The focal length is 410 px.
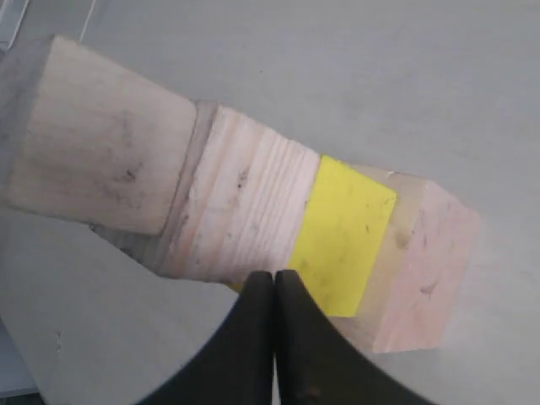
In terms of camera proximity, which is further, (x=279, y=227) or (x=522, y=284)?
(x=522, y=284)

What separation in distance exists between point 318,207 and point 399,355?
0.492ft

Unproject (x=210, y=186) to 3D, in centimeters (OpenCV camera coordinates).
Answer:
(-1.6, 0.0, 11.7)

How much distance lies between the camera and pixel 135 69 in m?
0.562

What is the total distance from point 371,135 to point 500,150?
0.277 feet

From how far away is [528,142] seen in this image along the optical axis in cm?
23.6

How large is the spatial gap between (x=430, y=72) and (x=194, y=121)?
22.4 centimetres

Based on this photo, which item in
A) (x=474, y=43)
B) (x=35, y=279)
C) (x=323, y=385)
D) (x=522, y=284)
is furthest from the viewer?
(x=35, y=279)

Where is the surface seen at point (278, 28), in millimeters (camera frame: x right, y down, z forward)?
(9, -150, 394)

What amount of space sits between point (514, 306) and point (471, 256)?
0.033 meters

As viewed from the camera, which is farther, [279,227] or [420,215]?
[420,215]

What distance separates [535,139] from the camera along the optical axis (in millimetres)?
234

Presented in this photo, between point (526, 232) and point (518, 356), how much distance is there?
6.4 cm

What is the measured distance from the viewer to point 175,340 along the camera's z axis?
1.251ft

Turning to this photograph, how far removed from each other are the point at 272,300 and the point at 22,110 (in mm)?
69

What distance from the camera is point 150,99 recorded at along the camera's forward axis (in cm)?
10.5

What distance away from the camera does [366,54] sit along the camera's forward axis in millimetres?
322

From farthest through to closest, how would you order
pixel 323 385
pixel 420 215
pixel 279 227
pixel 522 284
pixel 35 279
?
pixel 35 279
pixel 522 284
pixel 420 215
pixel 279 227
pixel 323 385

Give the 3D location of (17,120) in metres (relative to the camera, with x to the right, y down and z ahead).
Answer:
(-0.054, -0.014, 0.090)

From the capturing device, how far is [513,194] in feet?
0.767

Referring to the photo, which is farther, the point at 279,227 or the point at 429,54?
the point at 429,54

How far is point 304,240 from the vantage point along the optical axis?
0.149 m

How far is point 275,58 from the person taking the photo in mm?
387
